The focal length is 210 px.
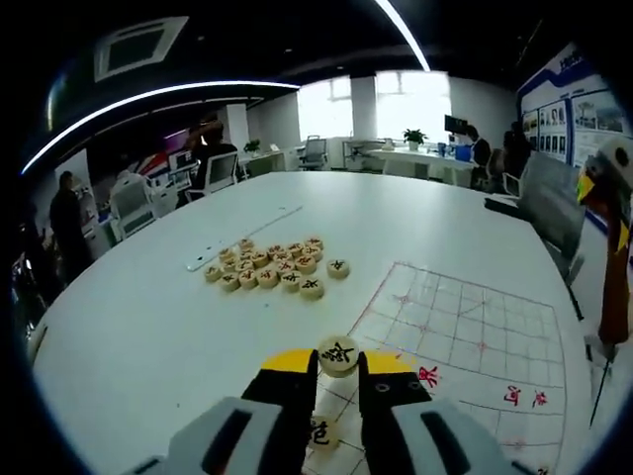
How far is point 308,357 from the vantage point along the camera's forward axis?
0.094 m

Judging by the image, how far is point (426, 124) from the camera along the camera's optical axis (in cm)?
340.4

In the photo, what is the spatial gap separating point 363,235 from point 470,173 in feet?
9.247

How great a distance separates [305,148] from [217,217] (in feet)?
13.515

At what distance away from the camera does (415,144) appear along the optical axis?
254.0cm

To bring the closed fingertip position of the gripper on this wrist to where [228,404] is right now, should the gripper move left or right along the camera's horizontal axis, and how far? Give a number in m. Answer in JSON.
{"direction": "left", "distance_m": 0.032}

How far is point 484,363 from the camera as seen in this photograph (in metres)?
0.129

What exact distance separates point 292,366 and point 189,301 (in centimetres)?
22.2

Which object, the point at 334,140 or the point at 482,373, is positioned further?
the point at 334,140

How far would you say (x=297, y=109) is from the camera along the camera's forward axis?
4658 mm

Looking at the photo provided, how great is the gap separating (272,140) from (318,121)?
1733 mm

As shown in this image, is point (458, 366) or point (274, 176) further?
point (274, 176)

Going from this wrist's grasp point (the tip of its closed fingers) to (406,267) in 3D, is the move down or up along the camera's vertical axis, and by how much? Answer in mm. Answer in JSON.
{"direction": "up", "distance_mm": 36}

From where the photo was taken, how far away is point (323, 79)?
3896 mm

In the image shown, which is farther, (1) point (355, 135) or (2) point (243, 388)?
(1) point (355, 135)

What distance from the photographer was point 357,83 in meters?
3.632

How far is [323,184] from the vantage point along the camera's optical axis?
0.676 m

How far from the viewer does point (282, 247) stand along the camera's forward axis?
0.304 m

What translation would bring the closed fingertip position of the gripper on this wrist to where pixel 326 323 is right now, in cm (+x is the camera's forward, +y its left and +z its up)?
(7.0, 0.1, -1.3)

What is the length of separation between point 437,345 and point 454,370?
30 mm

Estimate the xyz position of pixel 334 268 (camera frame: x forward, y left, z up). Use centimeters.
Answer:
(25.0, -0.4, -1.5)

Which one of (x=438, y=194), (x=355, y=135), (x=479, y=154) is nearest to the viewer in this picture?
(x=438, y=194)

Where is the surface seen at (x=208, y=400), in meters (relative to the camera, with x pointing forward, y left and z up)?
(0.121, 0.102, -0.119)

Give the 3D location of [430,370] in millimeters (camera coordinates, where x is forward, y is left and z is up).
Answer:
(138, -81, -92)

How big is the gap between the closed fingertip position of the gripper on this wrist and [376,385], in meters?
0.058

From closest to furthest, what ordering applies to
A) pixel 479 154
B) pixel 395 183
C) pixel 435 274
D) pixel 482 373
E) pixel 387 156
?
1. pixel 482 373
2. pixel 435 274
3. pixel 395 183
4. pixel 387 156
5. pixel 479 154

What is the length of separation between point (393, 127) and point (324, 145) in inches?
62.81
